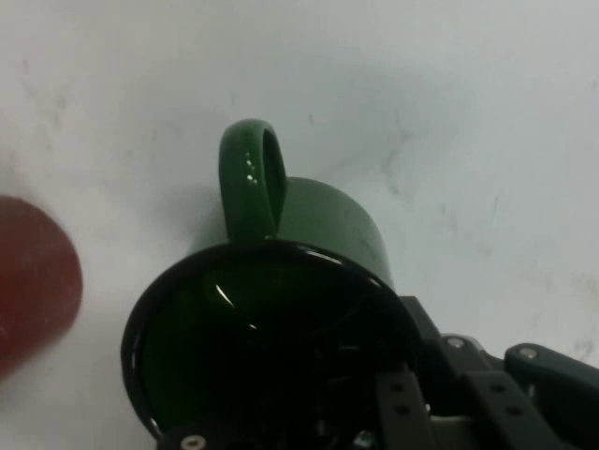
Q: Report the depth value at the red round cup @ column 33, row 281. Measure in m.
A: 0.259 m.
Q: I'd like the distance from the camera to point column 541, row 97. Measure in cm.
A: 26.5 cm.
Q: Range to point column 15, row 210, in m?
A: 0.283 m.
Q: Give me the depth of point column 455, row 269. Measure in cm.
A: 28.2 cm.
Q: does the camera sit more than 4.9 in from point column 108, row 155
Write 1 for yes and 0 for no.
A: 1
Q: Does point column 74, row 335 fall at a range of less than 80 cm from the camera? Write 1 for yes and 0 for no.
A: 1
